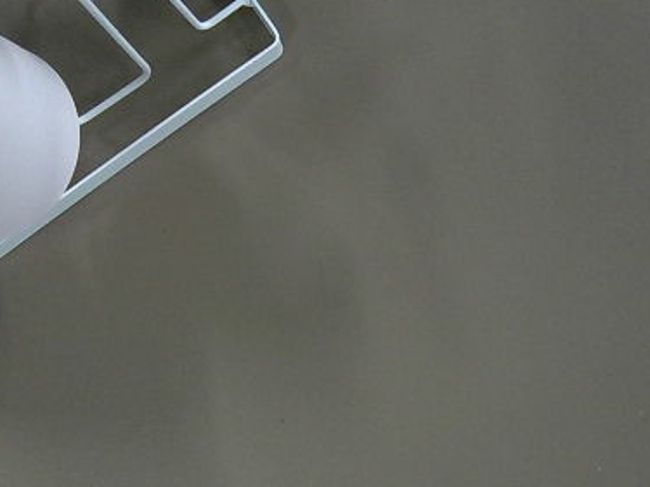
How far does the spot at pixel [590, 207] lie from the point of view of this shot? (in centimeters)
35.9
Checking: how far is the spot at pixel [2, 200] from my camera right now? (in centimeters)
26.7
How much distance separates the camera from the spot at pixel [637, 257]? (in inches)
14.0
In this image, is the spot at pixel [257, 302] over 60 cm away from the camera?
no
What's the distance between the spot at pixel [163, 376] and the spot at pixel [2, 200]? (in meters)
0.127
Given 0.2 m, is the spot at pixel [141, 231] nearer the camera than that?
no
